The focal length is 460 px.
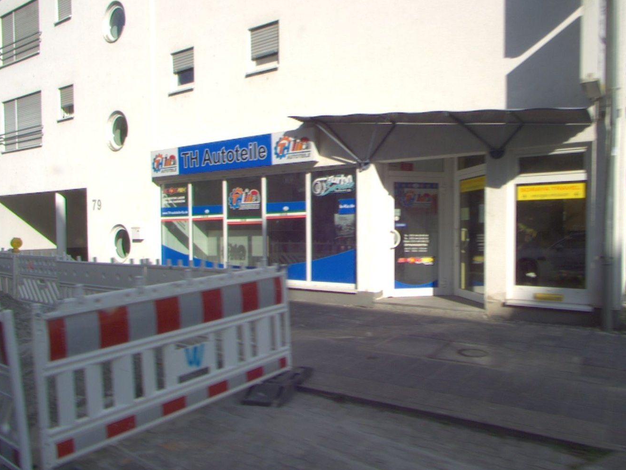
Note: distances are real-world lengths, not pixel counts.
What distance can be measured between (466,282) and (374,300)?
192cm

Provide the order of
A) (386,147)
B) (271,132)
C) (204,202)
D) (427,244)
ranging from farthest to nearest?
(204,202) > (271,132) > (427,244) > (386,147)

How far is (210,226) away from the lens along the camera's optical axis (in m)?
13.2

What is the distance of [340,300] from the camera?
8.59 m

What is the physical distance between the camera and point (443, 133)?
7412mm

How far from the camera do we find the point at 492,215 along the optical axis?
22.9 ft

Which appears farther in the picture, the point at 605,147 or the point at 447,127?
the point at 447,127

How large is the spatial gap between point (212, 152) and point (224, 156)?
0.45 metres

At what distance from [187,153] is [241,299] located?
738 centimetres

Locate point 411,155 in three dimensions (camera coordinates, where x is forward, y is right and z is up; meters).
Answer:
(7.76, 1.67, 1.29)

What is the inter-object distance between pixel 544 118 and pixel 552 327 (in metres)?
2.80

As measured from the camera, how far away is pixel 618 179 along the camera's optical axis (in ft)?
19.6

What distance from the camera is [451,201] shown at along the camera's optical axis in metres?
8.69

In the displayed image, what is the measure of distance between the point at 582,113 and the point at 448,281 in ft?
12.9

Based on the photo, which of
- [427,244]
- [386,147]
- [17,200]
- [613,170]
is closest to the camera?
[613,170]

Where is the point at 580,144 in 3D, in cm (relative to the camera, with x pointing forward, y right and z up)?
(632, 377, 123)

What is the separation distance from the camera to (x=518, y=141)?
6.75 meters

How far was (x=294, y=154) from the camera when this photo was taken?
8.92 meters

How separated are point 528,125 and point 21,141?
15654mm

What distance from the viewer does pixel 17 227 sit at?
17576mm

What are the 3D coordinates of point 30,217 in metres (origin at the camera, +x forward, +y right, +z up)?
(17.99, -10.47, 0.64)

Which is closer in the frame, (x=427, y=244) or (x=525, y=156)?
(x=525, y=156)

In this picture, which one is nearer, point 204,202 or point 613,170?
point 613,170
